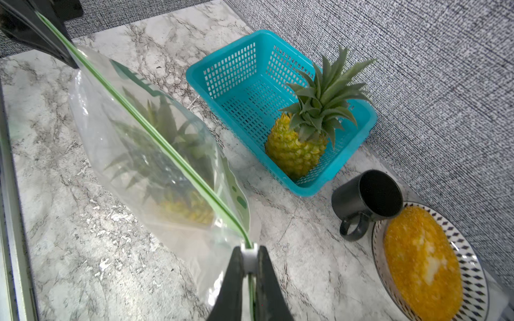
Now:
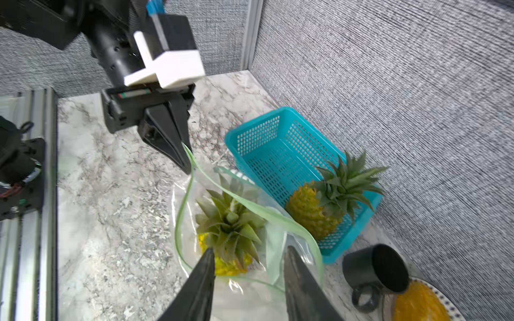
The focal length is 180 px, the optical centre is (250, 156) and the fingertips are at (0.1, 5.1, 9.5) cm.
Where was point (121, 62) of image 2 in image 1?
out of view
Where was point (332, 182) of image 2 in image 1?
[302, 92]
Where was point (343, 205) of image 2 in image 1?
[318, 123]
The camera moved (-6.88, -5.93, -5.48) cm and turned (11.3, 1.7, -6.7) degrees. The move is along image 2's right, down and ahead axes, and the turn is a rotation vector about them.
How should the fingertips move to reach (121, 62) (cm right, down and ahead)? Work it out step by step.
Same point in image 1: out of view, so can't triangulate
Estimated depth: about 20.5 cm
Right of the camera: about -14.7 cm
Down from the camera: about -9.9 cm
From the fingertips = (right, down, depth) - fingertips = (-14.7, -9.9, 20.5) - (0.1, 5.1, 9.5) = (-14.8, -15.0, 11.0) cm
Between the fingers? no
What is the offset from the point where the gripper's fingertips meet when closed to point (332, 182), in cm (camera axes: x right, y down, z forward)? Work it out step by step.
Same point in image 1: (302, 92)
Lens distortion: small, but non-square pixels can throw off triangulation
Estimated depth: about 29.0 cm
Right of the camera: about 13.3 cm
Down from the camera: about 3.9 cm
From the fingertips = (right, down, depth) - fingertips = (13.3, 3.9, 29.0) - (0.1, 5.1, 9.5) = (13.2, -1.2, 19.5) cm
Between the fingers? no
